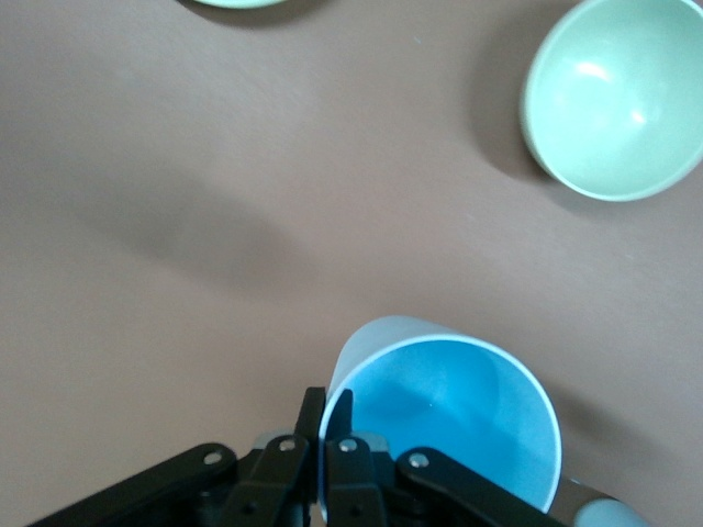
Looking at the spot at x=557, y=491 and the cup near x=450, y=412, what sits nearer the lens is the cup near x=450, y=412.
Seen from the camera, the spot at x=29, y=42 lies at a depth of 12.4 in.
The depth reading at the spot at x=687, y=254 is 14.3 in.
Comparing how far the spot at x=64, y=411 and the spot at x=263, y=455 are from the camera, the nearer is the spot at x=263, y=455.
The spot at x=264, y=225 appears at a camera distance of 13.7 in.
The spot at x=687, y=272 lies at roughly 14.5 in from the camera.
